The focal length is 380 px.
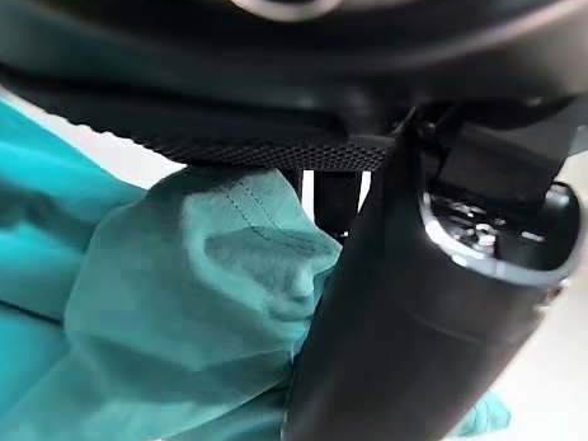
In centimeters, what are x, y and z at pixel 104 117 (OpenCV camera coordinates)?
(-2.9, -1.6, 6.3)

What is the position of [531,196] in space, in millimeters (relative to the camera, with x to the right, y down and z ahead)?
(40, -4, 62)

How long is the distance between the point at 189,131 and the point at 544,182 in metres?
0.058

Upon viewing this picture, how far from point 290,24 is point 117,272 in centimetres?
7.4

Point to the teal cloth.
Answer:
(150, 318)

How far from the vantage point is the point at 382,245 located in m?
0.064

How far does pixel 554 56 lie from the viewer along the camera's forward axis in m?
0.049

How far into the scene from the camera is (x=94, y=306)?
3.91 inches

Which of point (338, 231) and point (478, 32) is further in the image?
point (338, 231)

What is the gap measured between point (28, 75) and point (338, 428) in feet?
0.275

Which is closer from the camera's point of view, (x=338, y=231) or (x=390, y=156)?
(x=390, y=156)

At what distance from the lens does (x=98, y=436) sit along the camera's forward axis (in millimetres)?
99

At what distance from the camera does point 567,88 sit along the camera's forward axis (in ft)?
0.175

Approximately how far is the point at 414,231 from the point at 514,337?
0.026 metres

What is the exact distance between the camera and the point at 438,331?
6.3 cm

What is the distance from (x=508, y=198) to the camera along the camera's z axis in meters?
0.062

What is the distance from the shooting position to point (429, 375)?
68mm

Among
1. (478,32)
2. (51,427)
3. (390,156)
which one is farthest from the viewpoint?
(51,427)
